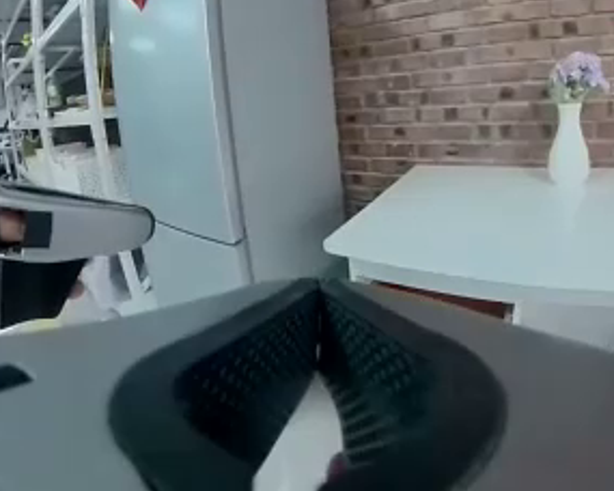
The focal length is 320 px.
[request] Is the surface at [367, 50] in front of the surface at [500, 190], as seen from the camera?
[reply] No.
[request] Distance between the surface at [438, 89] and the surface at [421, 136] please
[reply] Roughly 16.7 cm in a straight line.
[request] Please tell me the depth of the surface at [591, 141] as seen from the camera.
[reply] The camera is 70.1 cm from the surface at [591, 141].
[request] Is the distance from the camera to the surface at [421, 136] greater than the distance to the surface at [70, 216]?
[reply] Yes.
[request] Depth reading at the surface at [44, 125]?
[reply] It's roughly 147.1 cm from the lens.
